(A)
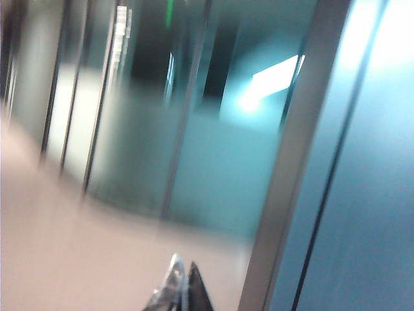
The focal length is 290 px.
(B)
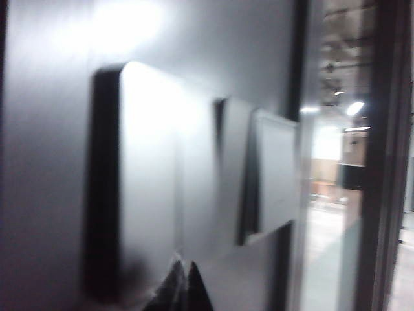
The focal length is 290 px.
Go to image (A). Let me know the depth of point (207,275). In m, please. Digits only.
2.07
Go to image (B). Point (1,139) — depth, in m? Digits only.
0.11
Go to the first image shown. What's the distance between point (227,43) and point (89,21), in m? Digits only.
1.44
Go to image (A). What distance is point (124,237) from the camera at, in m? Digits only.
2.32
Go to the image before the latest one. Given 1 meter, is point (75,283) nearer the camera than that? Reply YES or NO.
NO
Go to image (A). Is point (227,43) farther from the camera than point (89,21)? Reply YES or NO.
NO
